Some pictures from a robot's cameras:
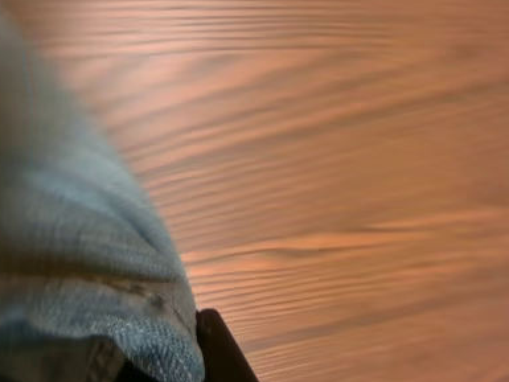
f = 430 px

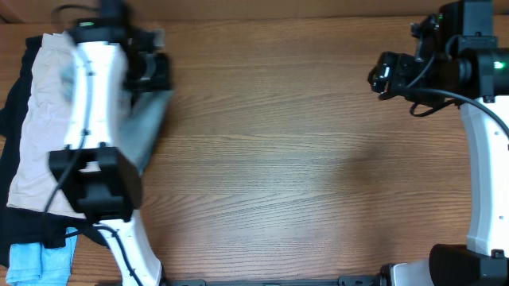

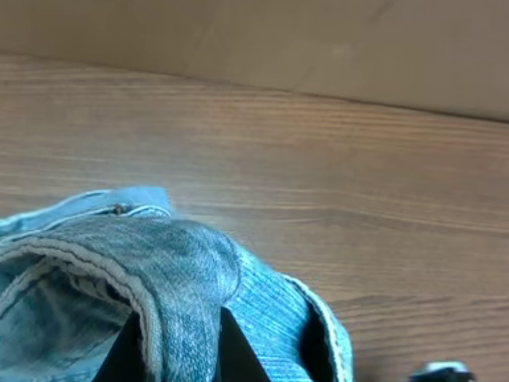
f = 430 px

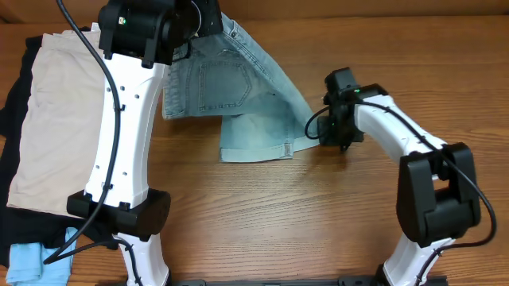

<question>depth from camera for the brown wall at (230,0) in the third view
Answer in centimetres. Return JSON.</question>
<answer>{"estimate_cm": 37.7}</answer>
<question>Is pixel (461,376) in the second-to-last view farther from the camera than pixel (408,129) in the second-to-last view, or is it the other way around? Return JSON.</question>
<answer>{"estimate": "pixel (408,129) in the second-to-last view"}</answer>
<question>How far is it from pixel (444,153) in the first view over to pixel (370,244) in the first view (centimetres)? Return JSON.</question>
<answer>{"estimate_cm": 8.5}</answer>
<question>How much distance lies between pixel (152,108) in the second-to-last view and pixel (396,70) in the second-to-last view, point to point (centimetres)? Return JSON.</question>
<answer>{"estimate_cm": 29.1}</answer>
